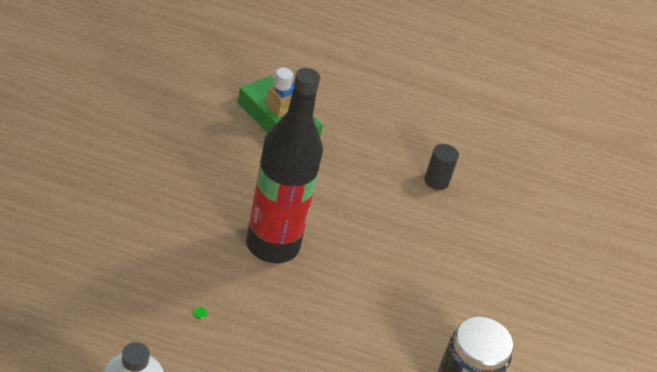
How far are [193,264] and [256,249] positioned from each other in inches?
3.46

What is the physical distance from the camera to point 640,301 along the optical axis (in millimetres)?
1637

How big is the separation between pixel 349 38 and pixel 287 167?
0.564m

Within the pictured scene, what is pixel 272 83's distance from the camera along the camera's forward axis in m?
1.784

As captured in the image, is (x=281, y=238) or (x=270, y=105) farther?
(x=270, y=105)

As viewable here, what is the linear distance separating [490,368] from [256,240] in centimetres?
36.7

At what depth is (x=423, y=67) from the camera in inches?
75.99

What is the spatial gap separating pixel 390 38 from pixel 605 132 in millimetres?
393

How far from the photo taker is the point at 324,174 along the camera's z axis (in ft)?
5.606

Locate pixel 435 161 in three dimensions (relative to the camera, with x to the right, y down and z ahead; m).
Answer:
(0.157, -0.036, 1.695)

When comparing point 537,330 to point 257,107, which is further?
point 257,107

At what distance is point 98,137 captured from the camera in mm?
1682

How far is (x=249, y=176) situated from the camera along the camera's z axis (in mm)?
1680

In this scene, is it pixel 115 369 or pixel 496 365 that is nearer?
pixel 115 369

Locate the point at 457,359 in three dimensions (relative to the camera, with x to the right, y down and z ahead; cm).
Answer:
(15.6, 20.9, 139.6)

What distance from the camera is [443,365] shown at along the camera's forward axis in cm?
143.0

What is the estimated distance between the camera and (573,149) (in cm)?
184.7

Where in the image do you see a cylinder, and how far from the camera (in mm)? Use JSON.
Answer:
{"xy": [441, 167], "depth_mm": 1695}
